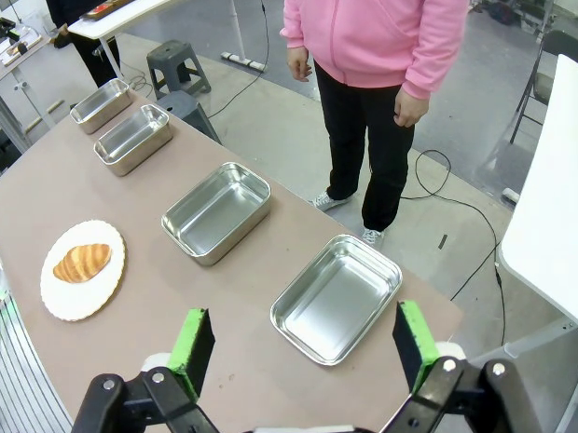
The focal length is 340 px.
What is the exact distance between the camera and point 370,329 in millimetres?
484

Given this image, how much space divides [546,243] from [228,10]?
12.623ft

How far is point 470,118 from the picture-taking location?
6.409 ft

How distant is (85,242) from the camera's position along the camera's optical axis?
2.011 feet

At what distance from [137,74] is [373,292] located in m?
3.05

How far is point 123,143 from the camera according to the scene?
770 mm

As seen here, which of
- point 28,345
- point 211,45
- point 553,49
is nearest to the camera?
point 28,345

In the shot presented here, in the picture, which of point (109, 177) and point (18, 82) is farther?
point (18, 82)

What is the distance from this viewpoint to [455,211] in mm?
1594

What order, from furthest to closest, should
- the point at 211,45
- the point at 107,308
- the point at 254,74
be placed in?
the point at 211,45 → the point at 254,74 → the point at 107,308

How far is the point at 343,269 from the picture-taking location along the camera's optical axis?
54.0 cm

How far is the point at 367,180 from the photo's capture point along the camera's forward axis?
179.1 cm

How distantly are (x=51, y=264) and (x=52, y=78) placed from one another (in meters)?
3.77

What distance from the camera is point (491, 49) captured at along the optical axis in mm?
2440

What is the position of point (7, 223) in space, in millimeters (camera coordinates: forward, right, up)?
(688, -766, -17)

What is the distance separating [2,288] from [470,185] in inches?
83.44

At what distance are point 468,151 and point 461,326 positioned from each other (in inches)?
41.87

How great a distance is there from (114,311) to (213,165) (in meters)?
0.36

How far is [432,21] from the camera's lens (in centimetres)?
58.7

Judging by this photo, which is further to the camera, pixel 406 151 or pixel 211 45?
pixel 211 45

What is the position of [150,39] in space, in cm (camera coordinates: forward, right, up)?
(312.6, -151.3, 195.1)

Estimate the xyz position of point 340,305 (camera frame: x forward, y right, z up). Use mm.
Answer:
(508, 81, -139)

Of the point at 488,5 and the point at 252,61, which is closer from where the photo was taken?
the point at 252,61
